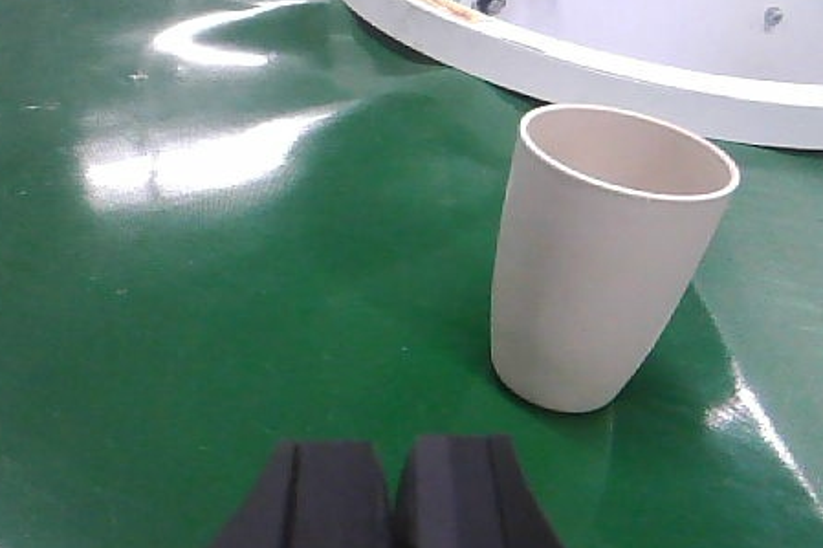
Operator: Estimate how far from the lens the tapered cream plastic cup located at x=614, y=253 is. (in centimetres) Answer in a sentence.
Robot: The distance between the lens and the tapered cream plastic cup located at x=614, y=253 is 29.8 centimetres.
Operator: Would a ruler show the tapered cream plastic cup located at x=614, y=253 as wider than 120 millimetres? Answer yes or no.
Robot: no
